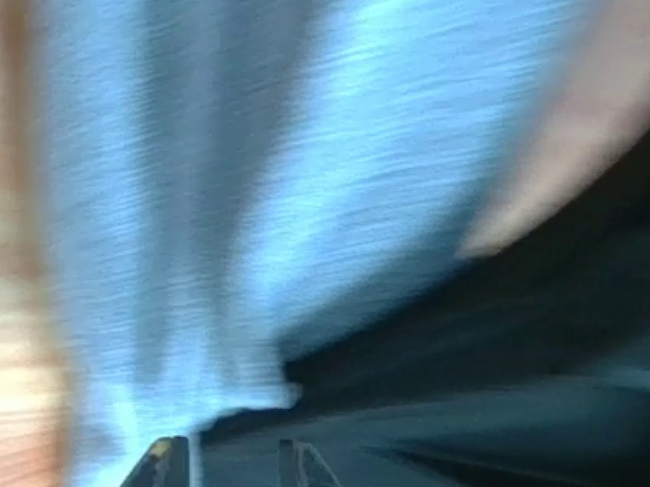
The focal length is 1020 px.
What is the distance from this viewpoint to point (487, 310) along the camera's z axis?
167 mm

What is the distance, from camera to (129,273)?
17.0 centimetres

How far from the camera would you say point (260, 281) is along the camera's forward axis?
7.01 inches

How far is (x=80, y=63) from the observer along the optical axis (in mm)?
148

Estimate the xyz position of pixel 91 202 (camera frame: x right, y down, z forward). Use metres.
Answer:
(-0.037, -0.006, 0.160)

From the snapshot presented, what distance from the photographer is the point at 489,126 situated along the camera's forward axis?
0.185 meters

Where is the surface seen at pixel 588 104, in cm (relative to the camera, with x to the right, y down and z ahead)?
(5.9, -3.1, 23.9)

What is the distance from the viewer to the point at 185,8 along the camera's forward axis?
0.154 m

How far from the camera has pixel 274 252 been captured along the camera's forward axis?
0.578 ft

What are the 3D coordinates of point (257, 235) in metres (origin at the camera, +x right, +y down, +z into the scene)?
(-0.012, -0.001, 0.174)

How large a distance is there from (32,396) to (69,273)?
2.7 cm

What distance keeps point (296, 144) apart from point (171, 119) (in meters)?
0.021

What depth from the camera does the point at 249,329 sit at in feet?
0.593

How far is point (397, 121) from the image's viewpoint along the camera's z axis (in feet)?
0.579

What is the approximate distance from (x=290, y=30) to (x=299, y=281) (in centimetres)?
4.4
